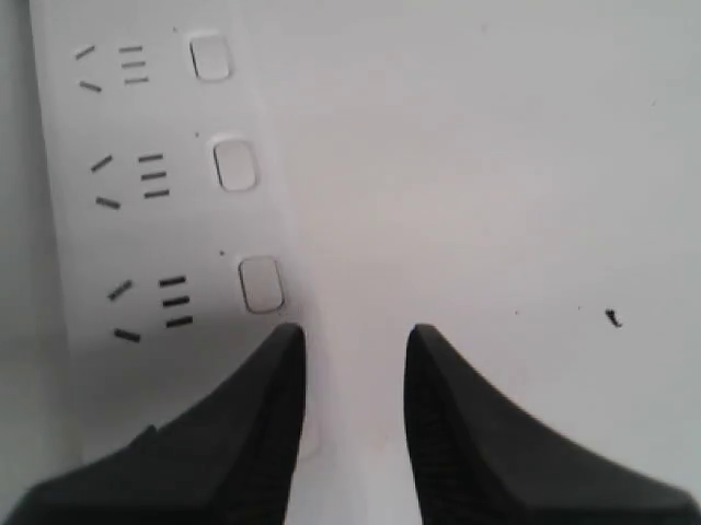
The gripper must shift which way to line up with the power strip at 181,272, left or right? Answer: Left.
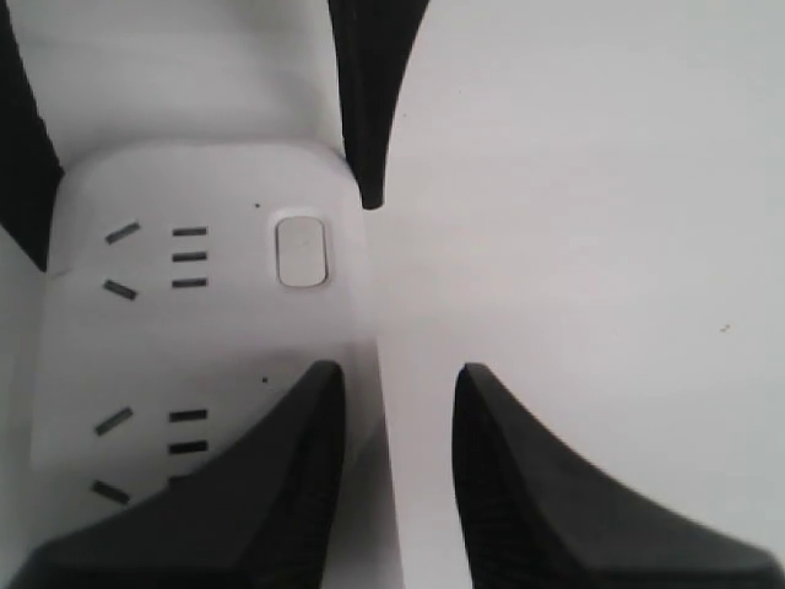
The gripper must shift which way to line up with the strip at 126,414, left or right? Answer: Left.
